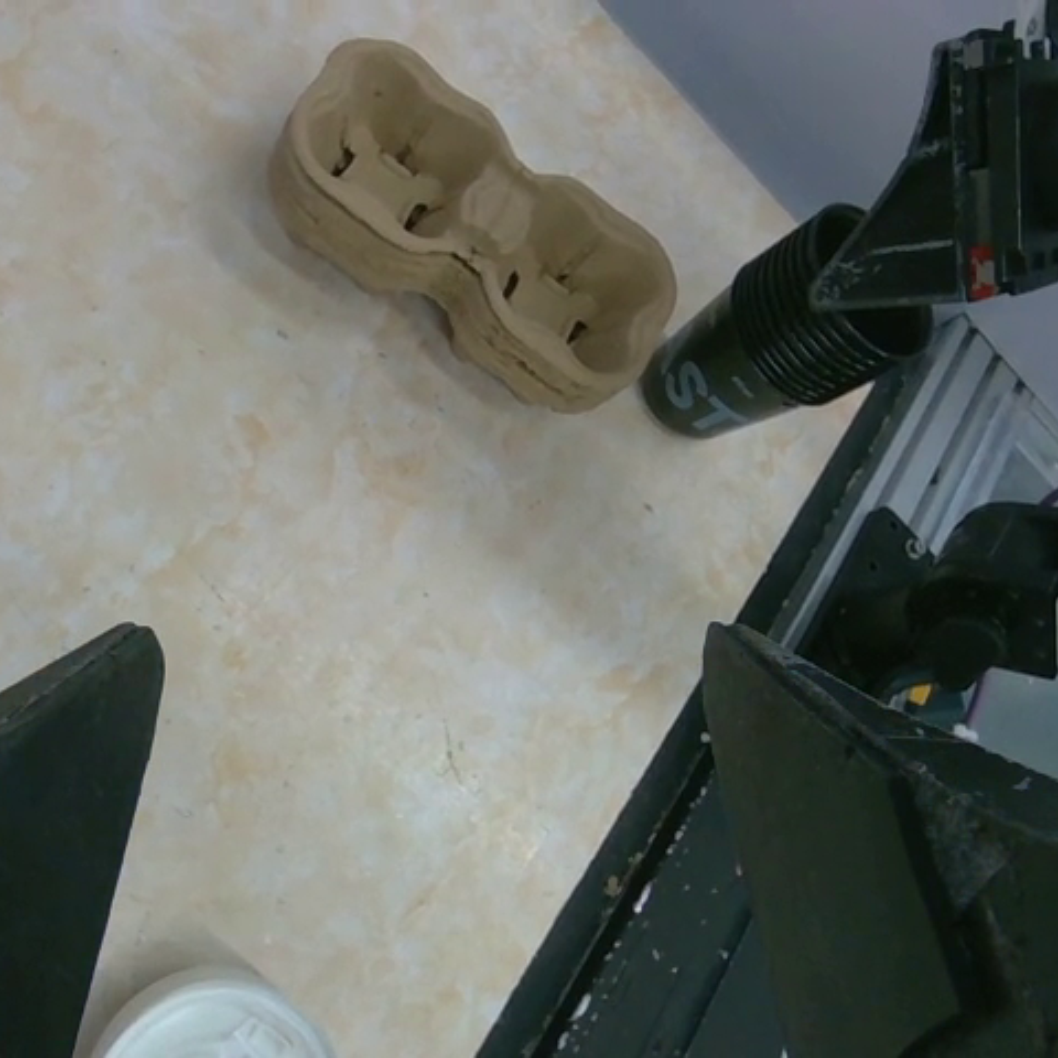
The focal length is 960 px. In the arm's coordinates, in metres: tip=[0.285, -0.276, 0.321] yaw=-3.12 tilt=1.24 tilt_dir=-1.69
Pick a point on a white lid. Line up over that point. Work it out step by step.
White lid: pixel (208, 1015)
Spot straight below the gripper: (159, 793)
Offset right in the picture ~ 0.019 m
Offset up in the picture ~ -0.082 m
Picture right, in the arm's axes = (cos(yaw), sin(yaw)) = (cos(-3.12), sin(-3.12)) = (-1.000, -0.022)
Picture up, in the arm's axes = (-sin(yaw), cos(yaw)) = (0.022, -1.000)
Move = offset right * picture right + offset up * picture up = 0.019 * (-1.000, -0.022) + (-0.082) * (0.022, -1.000) = (-0.021, 0.082) m
Goal = tip + move = (0.285, -0.276) + (-0.021, 0.082) = (0.264, -0.194) m
Distance to move = sqrt((-0.021)**2 + 0.082**2) = 0.085 m
Lined up already (within 0.02 m)? 0.085 >= 0.02, so no
